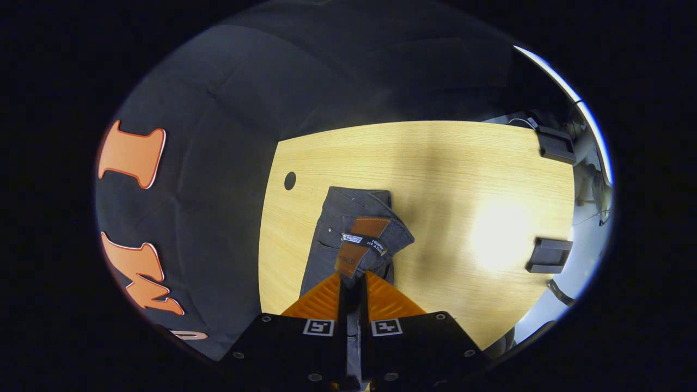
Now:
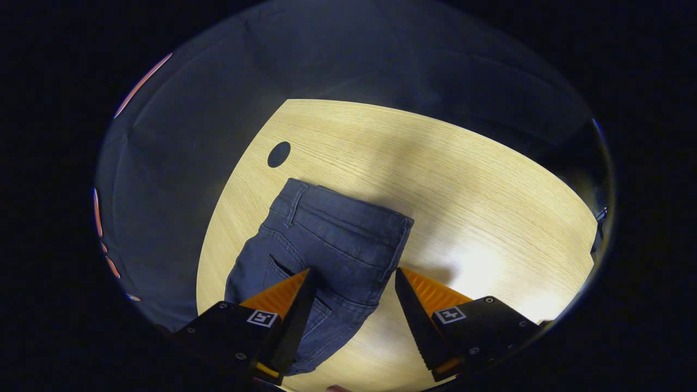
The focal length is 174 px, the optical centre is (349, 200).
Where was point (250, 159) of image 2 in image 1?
[272, 191]
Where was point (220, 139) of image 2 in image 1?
[246, 184]
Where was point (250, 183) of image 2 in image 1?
[280, 205]
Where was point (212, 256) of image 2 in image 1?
[269, 266]
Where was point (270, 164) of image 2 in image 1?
[287, 189]
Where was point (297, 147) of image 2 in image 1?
[300, 173]
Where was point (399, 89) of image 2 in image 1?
[352, 101]
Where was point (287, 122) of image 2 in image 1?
[286, 159]
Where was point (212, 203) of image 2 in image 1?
[256, 229]
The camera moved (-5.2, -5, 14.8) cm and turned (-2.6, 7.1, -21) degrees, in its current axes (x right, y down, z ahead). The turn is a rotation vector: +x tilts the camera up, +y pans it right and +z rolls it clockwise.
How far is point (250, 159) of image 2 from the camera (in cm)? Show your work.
In image 1: (272, 191)
Lens distortion: too large to triangulate
Estimated depth ~ 31.8 cm
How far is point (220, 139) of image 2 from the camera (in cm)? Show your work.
In image 1: (246, 184)
Lens distortion: too large to triangulate
Estimated depth ~ 27.6 cm
